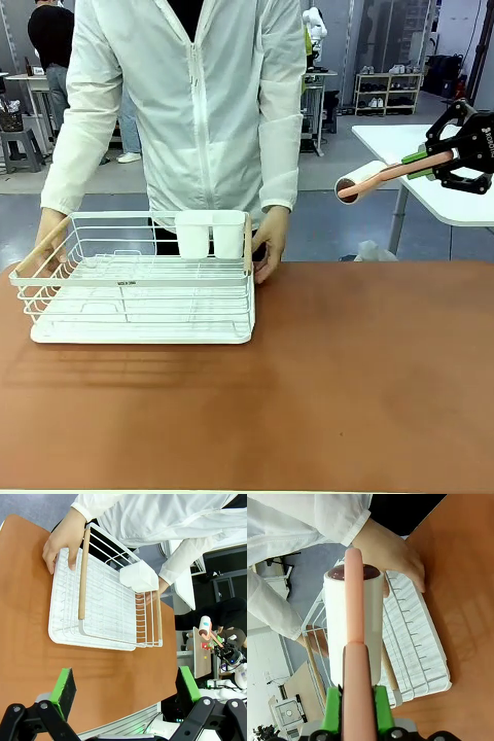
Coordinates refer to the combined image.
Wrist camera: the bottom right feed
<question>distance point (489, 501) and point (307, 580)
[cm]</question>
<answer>Approximately 364.8 cm.</answer>
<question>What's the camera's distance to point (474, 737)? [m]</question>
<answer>About 0.484 m from the camera.</answer>
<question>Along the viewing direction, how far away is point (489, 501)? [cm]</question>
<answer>Maybe 38.6 cm.</answer>
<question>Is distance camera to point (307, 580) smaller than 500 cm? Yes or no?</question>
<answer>Yes.</answer>
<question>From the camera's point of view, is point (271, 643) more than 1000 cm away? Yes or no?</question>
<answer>No.</answer>
